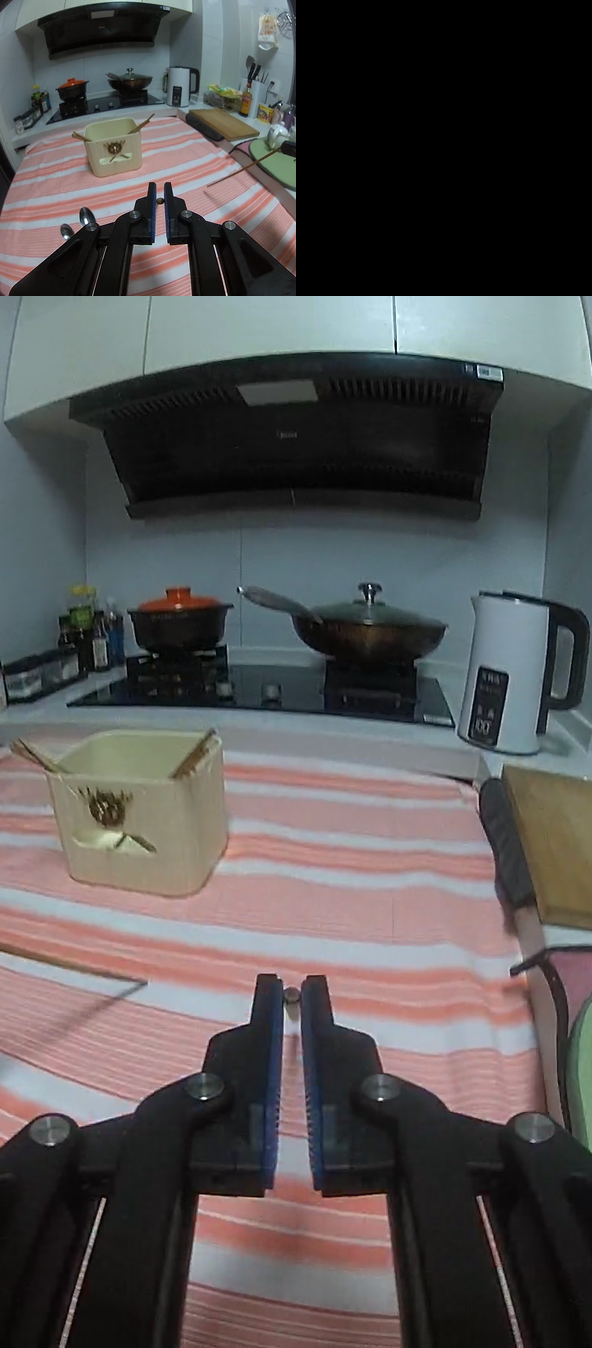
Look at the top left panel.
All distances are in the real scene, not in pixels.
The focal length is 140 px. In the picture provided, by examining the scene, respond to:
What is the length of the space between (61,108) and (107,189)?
0.721 metres

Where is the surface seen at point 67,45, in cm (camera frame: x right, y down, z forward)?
(-62.5, -76.3, 71.5)

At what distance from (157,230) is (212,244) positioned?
9.68 inches

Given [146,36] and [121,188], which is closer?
[121,188]

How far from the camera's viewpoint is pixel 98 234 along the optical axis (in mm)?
66

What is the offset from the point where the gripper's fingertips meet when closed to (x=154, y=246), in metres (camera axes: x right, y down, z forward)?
(0.000, 0.158, 0.102)

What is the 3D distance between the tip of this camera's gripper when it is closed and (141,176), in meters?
0.283

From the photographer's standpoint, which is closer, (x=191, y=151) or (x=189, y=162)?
(x=189, y=162)

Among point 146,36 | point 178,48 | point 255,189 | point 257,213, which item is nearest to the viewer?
point 257,213

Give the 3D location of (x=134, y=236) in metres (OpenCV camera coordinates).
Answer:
(-0.009, 0.049, 0.067)

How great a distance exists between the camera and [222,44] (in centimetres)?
70.2

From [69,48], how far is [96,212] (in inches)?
44.28

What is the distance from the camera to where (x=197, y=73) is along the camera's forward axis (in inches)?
27.34

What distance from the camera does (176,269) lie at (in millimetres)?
184

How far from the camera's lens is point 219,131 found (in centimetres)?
49.2

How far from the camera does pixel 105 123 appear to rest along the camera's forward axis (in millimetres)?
448

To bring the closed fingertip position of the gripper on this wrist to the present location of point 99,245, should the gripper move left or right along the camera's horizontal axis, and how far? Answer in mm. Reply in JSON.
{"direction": "left", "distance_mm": 39}

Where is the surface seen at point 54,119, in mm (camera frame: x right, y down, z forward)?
(-561, -166, 693)

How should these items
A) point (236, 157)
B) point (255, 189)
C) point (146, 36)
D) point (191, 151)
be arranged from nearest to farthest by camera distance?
1. point (255, 189)
2. point (236, 157)
3. point (191, 151)
4. point (146, 36)

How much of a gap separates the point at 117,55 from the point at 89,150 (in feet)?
3.347

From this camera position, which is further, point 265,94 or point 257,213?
point 265,94

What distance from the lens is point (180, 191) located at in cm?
35.4

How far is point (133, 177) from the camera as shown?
40.3 centimetres

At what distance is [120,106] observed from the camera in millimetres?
810

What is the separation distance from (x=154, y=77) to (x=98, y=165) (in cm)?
109.3

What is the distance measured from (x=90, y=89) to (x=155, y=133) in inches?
32.71

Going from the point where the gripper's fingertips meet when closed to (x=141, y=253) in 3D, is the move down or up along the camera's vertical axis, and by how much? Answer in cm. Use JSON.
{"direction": "down", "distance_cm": 16.8}
